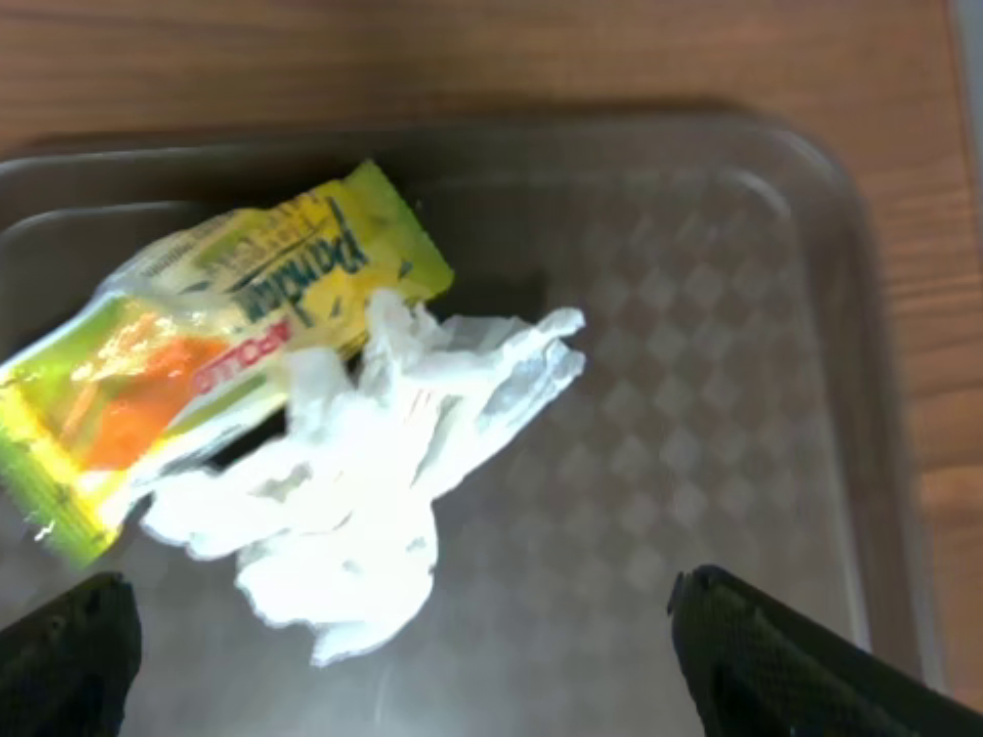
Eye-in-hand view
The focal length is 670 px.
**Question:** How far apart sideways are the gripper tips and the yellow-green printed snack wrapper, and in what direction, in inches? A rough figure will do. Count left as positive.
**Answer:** +3

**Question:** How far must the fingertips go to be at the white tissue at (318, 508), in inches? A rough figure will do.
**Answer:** 4

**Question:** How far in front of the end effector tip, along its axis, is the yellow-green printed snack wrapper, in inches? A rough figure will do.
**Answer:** 4

